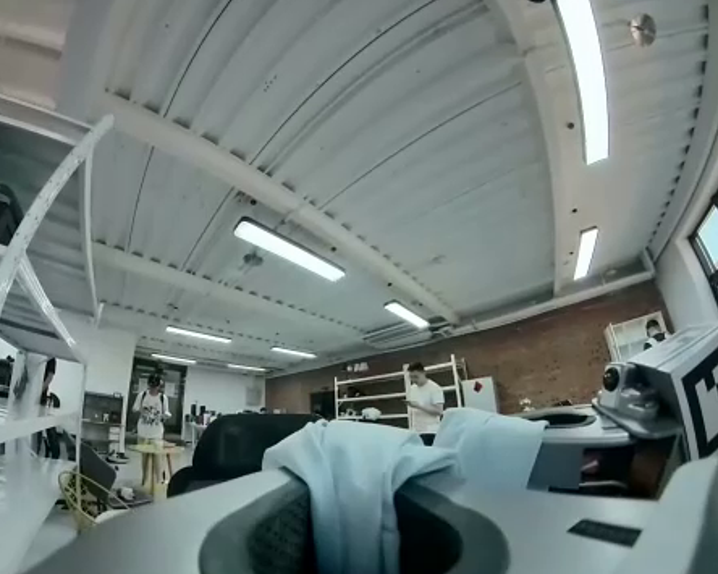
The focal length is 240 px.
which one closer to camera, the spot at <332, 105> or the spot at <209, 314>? The spot at <332, 105>
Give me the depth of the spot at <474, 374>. 4.24 metres
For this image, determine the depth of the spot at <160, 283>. 3.02 metres
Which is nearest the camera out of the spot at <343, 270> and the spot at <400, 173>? The spot at <400, 173>
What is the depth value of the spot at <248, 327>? 4.81 metres
